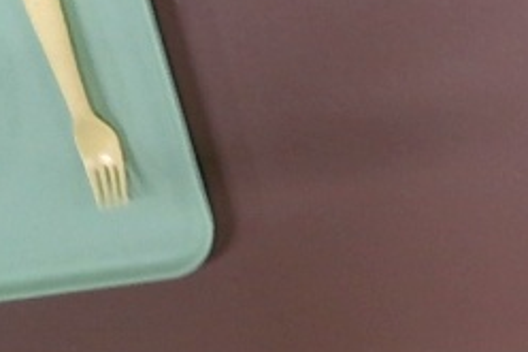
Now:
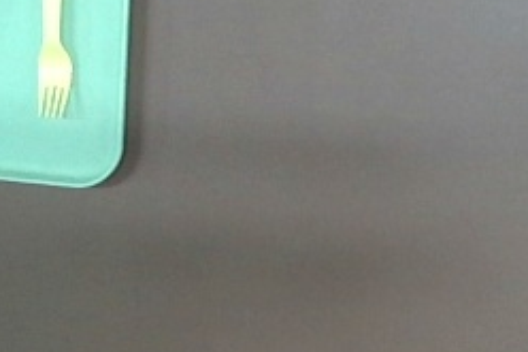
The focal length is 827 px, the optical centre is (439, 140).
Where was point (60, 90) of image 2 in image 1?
[114, 168]
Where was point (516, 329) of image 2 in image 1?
out of view
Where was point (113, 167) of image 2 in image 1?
[209, 242]
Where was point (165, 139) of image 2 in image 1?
[259, 193]
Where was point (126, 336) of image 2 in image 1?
out of view
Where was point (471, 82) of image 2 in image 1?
out of view
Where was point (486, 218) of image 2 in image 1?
out of view
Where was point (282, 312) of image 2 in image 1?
out of view
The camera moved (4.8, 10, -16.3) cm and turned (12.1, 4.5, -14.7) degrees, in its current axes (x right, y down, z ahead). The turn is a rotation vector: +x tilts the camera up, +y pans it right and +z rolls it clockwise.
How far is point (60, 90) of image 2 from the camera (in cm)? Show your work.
Same point in image 1: (114, 168)
Lens distortion: small
With the camera's turn undone = (114, 168) rotated by (-12.1, -4.5, 14.7) degrees = (11, 251)
Parallax in y = 251 - 90 = 161 px
Pixels from centre = 251 - 140 = 111 px
Depth = (focal length · move down - pixels from centre · move ahead) / parallax = (827 · 10 - 111 · (-16.3)) / 161 = (8270 - (-1809.3)) / 161 = 10079.3 / 161 = 62.6 cm
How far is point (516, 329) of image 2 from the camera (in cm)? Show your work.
Same point in image 1: out of view, so can't triangulate
Depth by eye ≈ 64.0 cm
